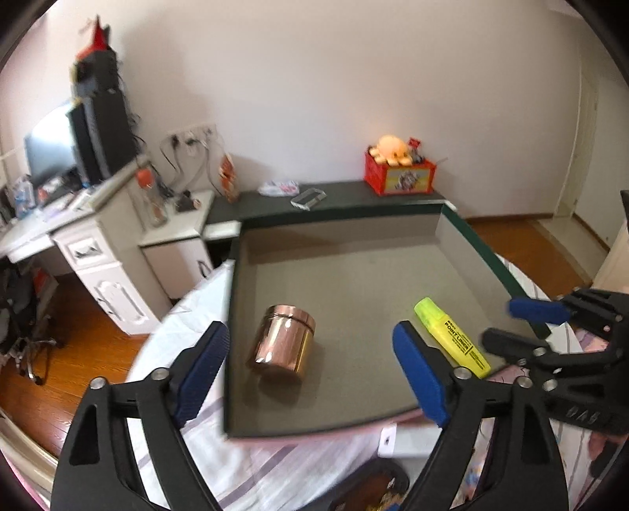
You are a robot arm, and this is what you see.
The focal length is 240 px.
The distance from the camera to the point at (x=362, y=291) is 26 centimetres.
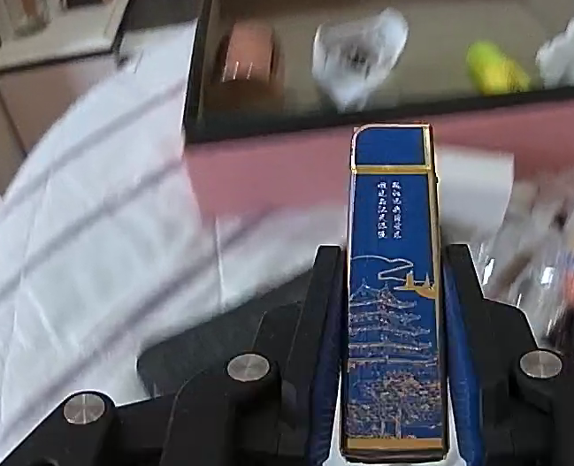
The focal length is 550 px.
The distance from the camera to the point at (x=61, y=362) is 23 centimetres.
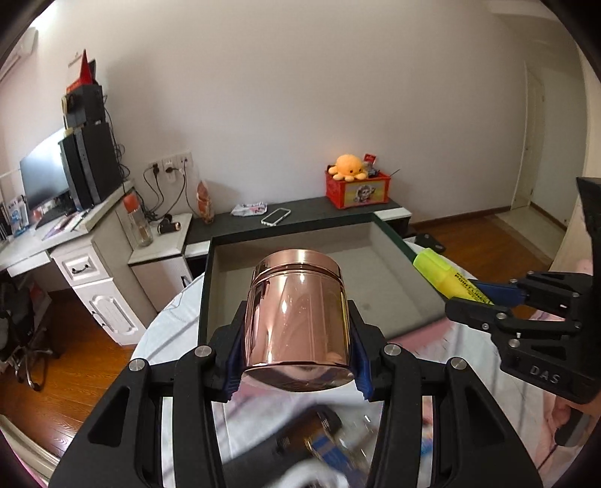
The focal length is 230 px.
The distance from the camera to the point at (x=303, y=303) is 9 centimetres.
